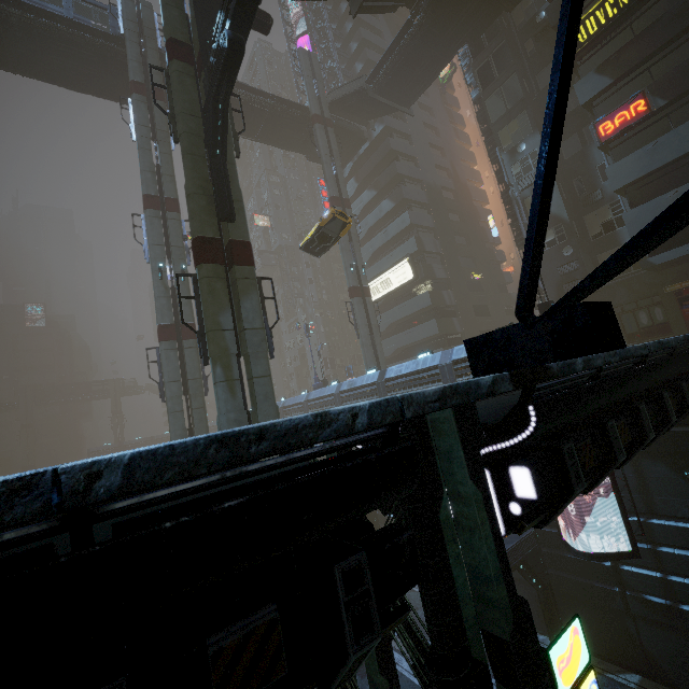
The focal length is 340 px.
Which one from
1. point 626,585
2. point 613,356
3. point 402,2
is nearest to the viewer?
point 613,356

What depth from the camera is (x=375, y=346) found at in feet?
98.9

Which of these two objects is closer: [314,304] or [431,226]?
[431,226]

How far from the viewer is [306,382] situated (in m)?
65.9

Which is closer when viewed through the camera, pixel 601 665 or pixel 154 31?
pixel 601 665

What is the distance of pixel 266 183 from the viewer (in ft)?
209

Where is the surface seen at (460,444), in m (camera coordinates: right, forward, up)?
(1.25, 3.71, -1.07)

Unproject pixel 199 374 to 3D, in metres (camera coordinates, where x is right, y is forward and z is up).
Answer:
(-9.14, 21.73, -1.87)

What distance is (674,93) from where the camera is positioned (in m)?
18.0

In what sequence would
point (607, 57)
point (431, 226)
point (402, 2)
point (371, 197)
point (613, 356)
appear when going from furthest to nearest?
point (371, 197) → point (431, 226) → point (402, 2) → point (607, 57) → point (613, 356)

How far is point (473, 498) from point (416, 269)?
1341 inches

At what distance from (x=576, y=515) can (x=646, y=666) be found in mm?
5482

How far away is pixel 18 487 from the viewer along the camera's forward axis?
0.86 m

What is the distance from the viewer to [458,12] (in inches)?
993

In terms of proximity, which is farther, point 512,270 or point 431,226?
point 512,270

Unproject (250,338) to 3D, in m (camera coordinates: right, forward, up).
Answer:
(-3.50, 12.79, 0.22)

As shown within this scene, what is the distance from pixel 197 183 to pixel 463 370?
15487mm

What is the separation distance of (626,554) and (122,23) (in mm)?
42979

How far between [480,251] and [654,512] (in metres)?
35.1

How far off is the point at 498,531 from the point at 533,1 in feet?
124

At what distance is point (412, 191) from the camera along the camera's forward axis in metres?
37.8

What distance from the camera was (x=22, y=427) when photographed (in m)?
74.9

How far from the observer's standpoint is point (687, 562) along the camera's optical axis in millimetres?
11703
